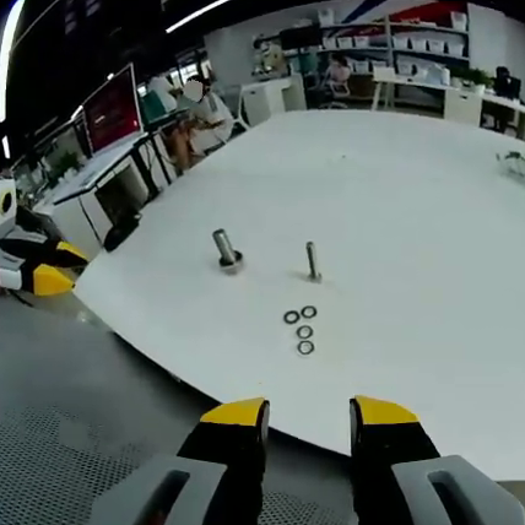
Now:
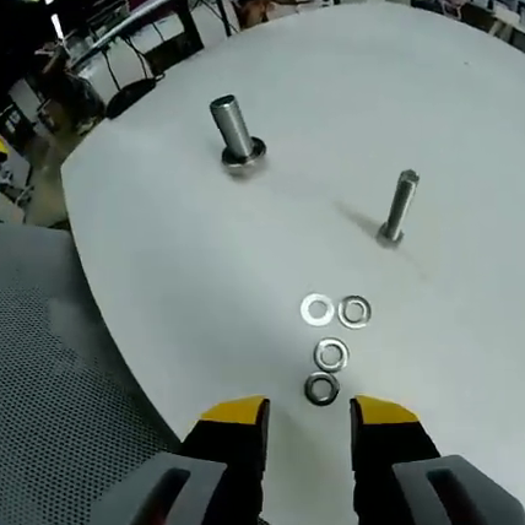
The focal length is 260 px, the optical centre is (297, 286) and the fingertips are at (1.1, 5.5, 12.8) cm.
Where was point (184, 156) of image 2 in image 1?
[190, 269]
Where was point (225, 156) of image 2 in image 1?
[221, 262]
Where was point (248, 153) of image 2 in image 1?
[234, 260]
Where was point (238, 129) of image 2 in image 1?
[227, 246]
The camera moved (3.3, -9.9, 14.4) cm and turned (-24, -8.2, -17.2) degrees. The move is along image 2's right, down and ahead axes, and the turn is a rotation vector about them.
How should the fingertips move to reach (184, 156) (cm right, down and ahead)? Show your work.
Same point in image 1: (190, 269)
Lens distortion: too large to triangulate
Depth ≈ 21.7 cm
Right of the camera ≈ -11.2 cm
Down from the camera ≈ -12.9 cm
Offset = (right, down, depth) - fingertips = (-11.2, -12.9, 21.7) - (1.1, 5.5, 12.8) = (-12.3, -18.4, 8.9) cm
If I closed now, would that point be between the fingertips? no
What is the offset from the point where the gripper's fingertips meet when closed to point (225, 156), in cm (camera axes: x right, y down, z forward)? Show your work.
Same point in image 1: (221, 262)
Lens distortion: too large to triangulate
Depth ≈ 18.0 cm
Right of the camera ≈ -5.7 cm
Down from the camera ≈ -10.2 cm
Offset = (right, down, depth) - fingertips = (-5.7, -10.2, 18.0) - (1.1, 5.5, 12.8) = (-6.8, -15.7, 5.2) cm
If I closed now, would that point be between the fingertips? no
